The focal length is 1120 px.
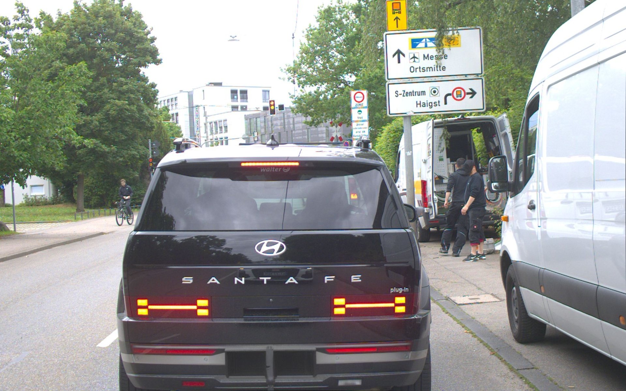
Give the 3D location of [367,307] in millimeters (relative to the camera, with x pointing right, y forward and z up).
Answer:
(309, 6132, -631)

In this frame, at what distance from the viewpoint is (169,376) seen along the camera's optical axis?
5.99 meters

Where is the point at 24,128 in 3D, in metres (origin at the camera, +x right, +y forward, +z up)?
(-9.07, 35.45, 1.98)

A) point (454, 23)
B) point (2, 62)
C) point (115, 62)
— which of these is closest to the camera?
point (454, 23)

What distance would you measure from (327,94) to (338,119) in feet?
5.95

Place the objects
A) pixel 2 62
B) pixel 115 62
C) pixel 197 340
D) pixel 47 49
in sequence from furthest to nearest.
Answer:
pixel 115 62, pixel 47 49, pixel 2 62, pixel 197 340

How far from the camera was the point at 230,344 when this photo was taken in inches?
236

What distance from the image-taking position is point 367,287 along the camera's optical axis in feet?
19.9

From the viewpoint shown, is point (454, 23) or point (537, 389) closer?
point (537, 389)

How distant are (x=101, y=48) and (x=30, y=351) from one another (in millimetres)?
49817

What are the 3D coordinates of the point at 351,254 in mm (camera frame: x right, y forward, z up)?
(218, 5985, -337)

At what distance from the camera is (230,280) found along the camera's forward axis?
6.03 metres

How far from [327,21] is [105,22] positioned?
12701 mm

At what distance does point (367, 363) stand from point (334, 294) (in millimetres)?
410

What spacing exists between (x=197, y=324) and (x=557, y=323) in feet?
11.3

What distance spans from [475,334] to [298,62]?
5261cm

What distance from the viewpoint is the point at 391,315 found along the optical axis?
19.9 feet

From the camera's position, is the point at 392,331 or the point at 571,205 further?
the point at 571,205

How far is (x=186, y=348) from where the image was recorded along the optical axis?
237 inches

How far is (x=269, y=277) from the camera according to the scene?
601 centimetres

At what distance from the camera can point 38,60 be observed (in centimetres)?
3523

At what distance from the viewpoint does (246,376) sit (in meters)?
6.01

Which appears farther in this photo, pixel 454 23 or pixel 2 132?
pixel 2 132
